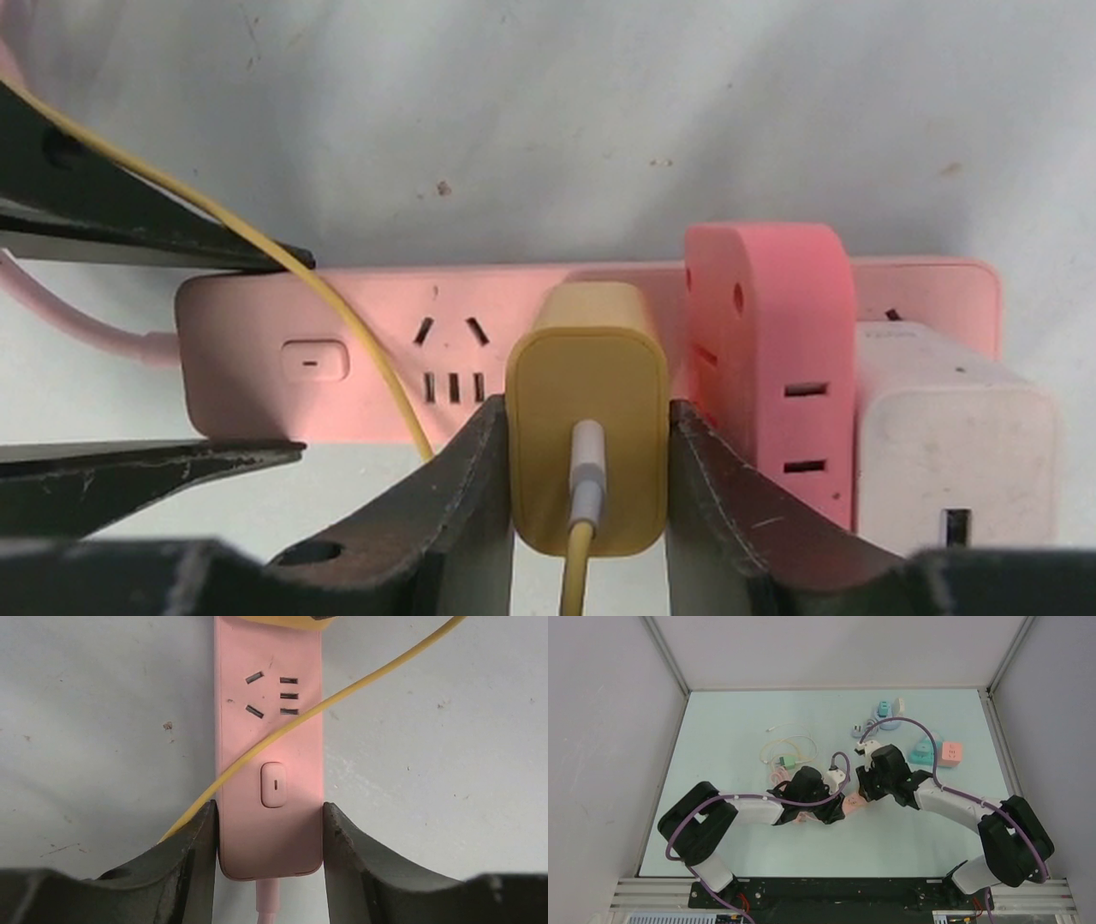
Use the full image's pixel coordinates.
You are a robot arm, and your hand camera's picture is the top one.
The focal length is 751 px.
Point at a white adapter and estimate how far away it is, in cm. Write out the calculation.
Location: (954, 441)
Edge pixels: (859, 438), (1059, 441)
Span in pixels = √((1059 − 859)² + (441 − 438)²) = 200 px
Real span ≈ 3.4 cm
Depth = focal length × real span ÷ span in pixels = 751 × 3.4 ÷ 200 = 12.8 cm
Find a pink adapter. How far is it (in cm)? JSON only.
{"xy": [771, 345], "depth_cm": 12.6}
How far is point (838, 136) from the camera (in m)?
0.193
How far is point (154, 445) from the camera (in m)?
0.168
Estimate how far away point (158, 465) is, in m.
0.161
